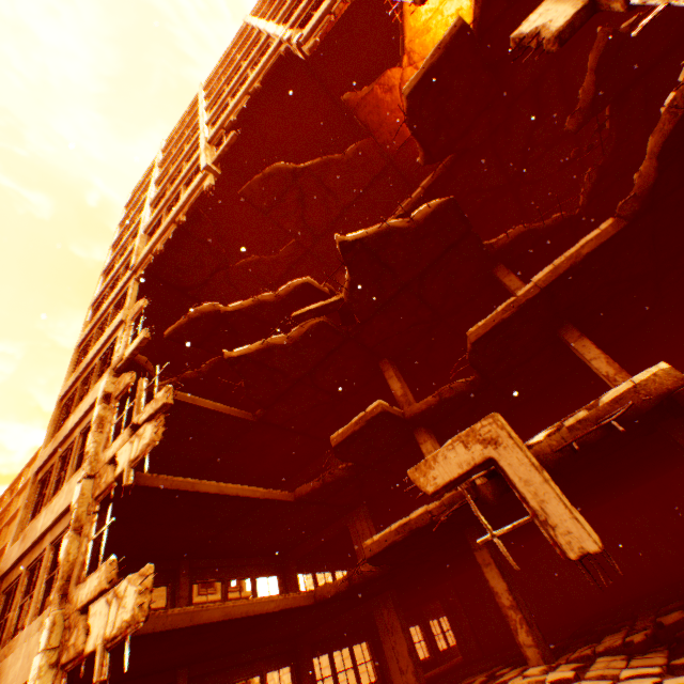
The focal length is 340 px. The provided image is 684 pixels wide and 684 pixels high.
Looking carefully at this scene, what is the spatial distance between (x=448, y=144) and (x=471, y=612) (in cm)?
1819

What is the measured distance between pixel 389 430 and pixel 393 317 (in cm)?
364

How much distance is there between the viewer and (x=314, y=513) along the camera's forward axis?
526 inches

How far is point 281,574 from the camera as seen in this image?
15258mm

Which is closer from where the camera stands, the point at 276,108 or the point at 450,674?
the point at 450,674

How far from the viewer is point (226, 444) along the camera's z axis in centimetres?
1365

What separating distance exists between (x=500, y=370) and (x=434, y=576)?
9.12 metres

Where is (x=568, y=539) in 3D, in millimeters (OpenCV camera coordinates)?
(2553, 2227, 3863)

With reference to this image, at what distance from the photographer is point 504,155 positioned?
1194 cm

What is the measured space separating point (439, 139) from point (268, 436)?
40.7 feet

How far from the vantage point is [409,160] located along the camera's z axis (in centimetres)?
1411

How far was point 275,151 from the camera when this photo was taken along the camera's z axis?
15.1 meters

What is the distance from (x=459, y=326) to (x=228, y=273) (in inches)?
396

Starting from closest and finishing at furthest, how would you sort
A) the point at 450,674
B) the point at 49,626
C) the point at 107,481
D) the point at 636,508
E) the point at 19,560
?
the point at 49,626
the point at 107,481
the point at 19,560
the point at 450,674
the point at 636,508

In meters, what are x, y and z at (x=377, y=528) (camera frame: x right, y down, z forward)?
(1.81, 9.45, 17.33)

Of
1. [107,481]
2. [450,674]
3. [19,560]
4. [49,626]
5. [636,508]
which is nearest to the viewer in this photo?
[49,626]

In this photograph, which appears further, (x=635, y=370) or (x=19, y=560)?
(x=635, y=370)

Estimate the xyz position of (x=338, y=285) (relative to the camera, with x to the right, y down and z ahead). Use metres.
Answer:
(-0.19, -2.86, 17.45)

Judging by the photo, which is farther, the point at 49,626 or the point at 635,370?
the point at 635,370

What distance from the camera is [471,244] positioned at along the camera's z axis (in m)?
10.3

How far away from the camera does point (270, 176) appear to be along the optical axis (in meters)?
13.0

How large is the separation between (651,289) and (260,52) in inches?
675

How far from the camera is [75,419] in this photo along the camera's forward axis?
34.1 ft
